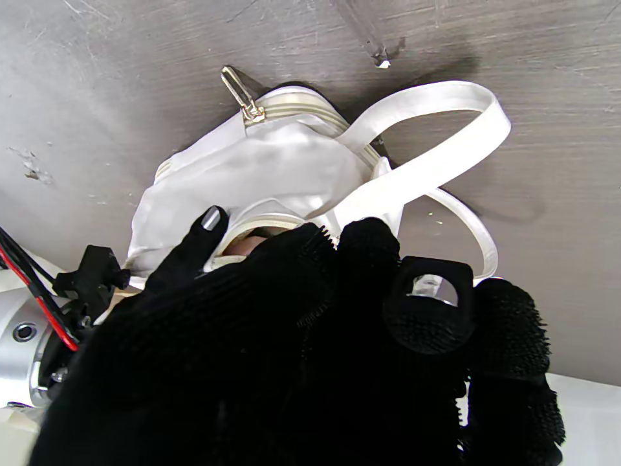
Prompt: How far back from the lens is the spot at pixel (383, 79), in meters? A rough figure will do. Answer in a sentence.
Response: The camera is separated from the spot at pixel (383, 79) by 0.22 meters.

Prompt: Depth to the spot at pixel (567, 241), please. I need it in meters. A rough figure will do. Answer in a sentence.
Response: The camera is separated from the spot at pixel (567, 241) by 0.28 meters.

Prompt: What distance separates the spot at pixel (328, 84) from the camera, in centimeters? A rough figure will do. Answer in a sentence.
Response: The spot at pixel (328, 84) is at a depth of 23 centimeters.

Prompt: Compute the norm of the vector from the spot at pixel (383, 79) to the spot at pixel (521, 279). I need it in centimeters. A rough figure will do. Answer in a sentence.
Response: In the real scene, the spot at pixel (383, 79) and the spot at pixel (521, 279) are separated by 25 centimeters, point to point.

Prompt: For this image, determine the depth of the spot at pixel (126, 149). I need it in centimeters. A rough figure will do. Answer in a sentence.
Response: The distance from the camera to the spot at pixel (126, 149) is 37 centimeters.

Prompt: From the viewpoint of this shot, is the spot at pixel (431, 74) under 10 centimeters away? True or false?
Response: false

